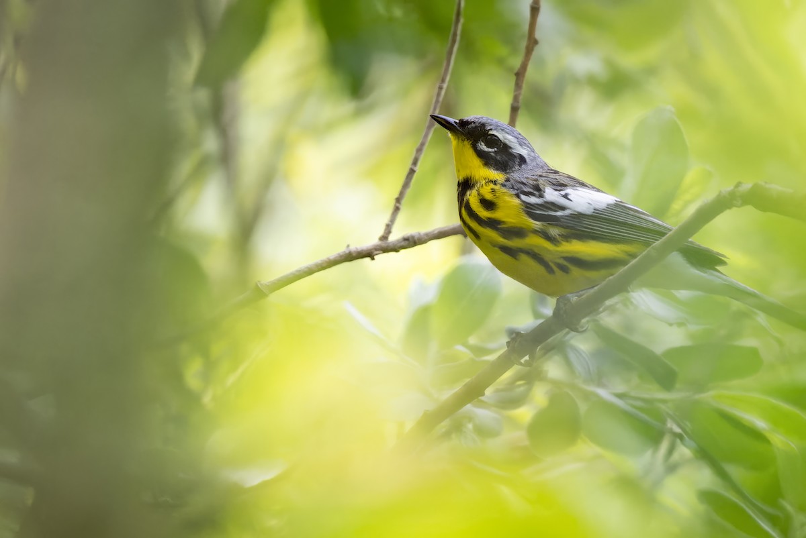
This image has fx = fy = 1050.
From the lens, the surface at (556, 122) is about 47 cm away.
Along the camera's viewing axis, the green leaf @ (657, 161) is 32 cm out.
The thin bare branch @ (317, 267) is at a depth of 33 cm.
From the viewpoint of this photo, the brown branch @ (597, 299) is 30 cm away.
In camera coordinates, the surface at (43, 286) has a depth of 24 cm.
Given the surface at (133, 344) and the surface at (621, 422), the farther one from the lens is the surface at (621, 422).
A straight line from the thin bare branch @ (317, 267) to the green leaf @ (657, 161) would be 11 cm long.
